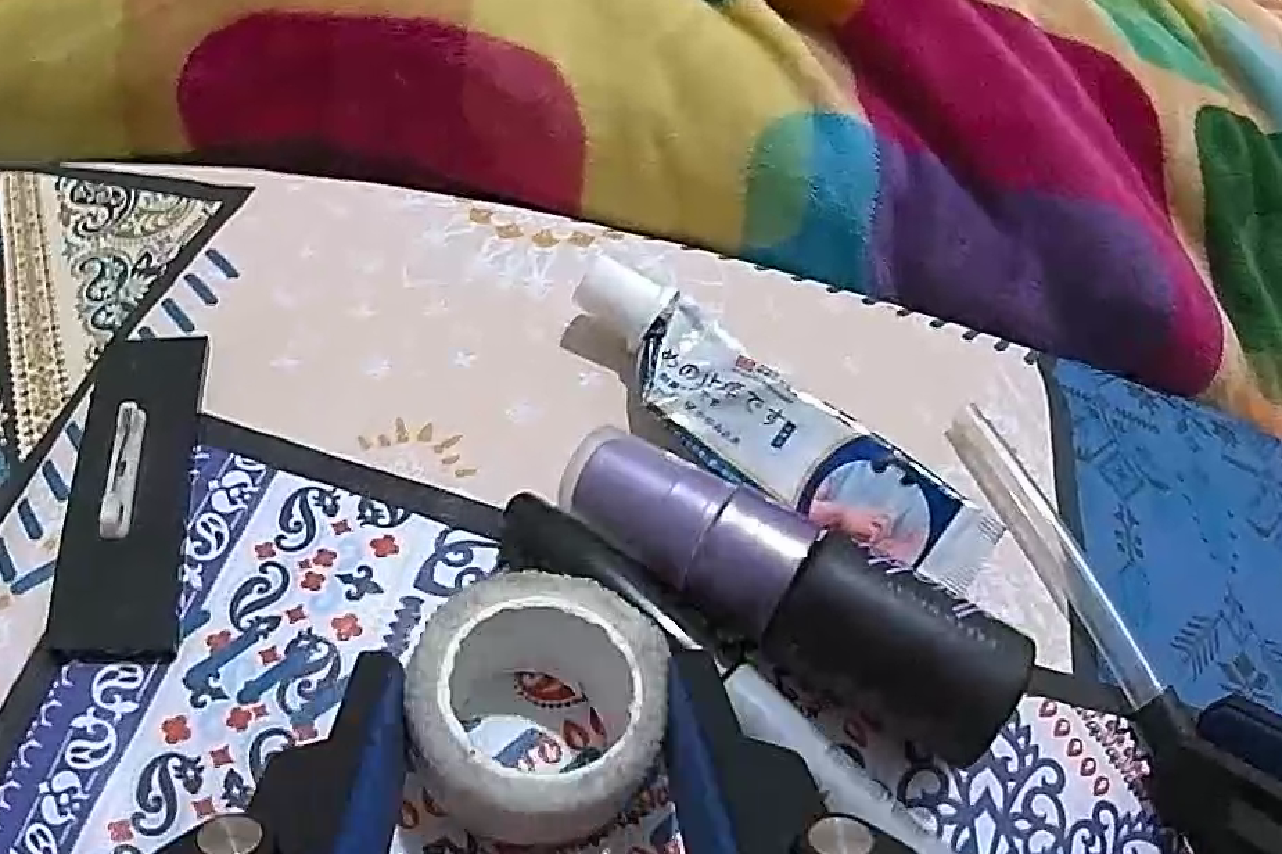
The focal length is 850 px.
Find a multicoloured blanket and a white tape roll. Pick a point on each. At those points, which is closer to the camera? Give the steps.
Multicoloured blanket: pixel (1241, 193), depth ≈ 24.2 cm
White tape roll: pixel (532, 681), depth ≈ 13.1 cm
Compare the depths: 13.1 < 24.2
Answer: white tape roll
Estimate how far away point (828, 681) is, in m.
0.129
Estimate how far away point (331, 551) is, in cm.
14.8
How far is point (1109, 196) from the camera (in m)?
0.232
